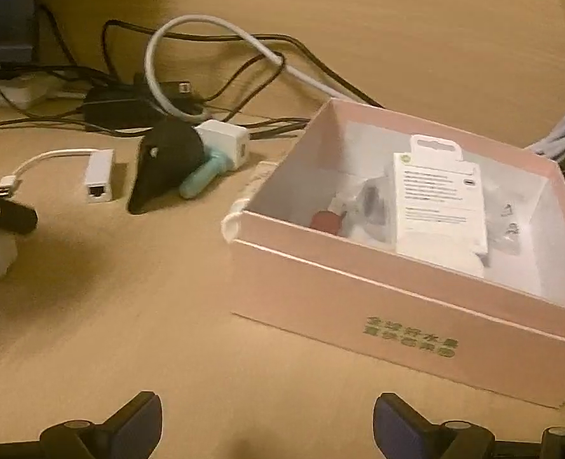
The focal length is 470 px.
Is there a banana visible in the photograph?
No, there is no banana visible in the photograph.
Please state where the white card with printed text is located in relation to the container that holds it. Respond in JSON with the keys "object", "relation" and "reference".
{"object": "white card with printed text", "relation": "in", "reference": "pink box"}
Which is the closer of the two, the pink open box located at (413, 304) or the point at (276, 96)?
Pretty sure it's the pink open box located at (413, 304).
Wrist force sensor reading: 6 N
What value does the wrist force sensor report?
The wrist force sensor reports a value of 6 N.
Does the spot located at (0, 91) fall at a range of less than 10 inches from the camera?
No
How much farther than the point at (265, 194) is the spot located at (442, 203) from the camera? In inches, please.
My estimate is 2 inches.
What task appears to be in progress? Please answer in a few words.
Possibly tidying items on a desk
